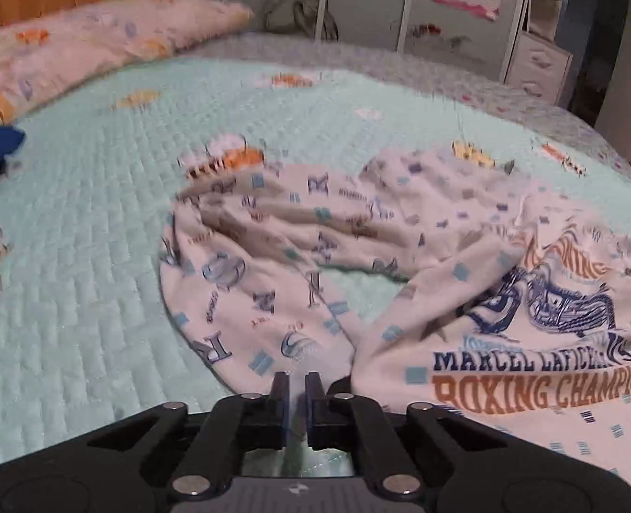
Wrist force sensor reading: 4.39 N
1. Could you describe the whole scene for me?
A pale garment with blue and orange lettering and small printed motifs lies on a mint-green quilted cover decorated with little cartoon figures. A black two-fingered gripper reaches in from the bottom. Behind the bed are a pinkish patterned piece of bedding on the left and pale furniture with a drawer on the right.
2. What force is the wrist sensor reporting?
4.39 N
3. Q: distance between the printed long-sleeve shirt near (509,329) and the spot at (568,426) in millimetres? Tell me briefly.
I get 84 mm.
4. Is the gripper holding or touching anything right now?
The gripper's fingers are right by the edge of the pale printed garment, but it isn't clear whether they are touching it.
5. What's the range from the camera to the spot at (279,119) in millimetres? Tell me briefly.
492 mm, roughly.
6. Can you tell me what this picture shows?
A pale printed garment lies spread on a light green quilted bed cover, with a black gripper at the bottom of the view.
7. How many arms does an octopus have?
An octopus has eight arms.
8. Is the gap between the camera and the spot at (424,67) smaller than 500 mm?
Nope.
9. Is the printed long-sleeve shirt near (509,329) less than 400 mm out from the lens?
Yep.
